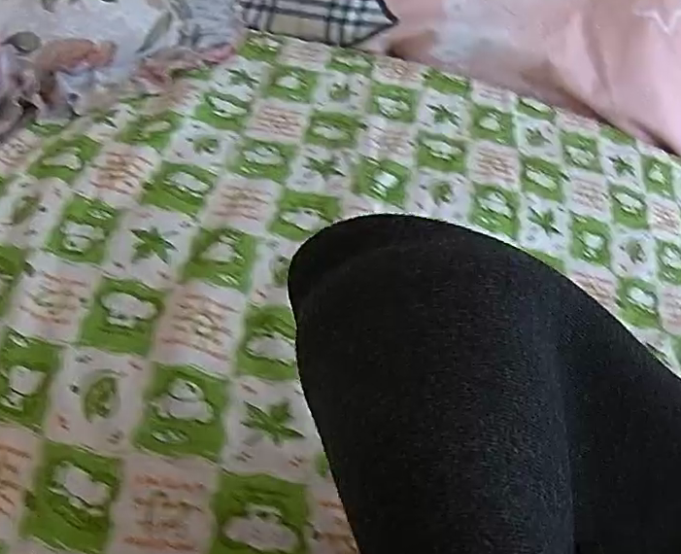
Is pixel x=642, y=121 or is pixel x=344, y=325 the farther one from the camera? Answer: pixel x=642, y=121
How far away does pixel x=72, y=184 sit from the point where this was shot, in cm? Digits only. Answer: 32.8
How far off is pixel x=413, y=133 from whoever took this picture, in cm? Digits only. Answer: 43.7
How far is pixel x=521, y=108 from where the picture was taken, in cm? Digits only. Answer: 48.5
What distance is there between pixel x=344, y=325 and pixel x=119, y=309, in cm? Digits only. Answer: 19.0
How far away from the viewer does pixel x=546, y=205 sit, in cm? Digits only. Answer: 42.2
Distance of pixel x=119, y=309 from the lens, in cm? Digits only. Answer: 28.2
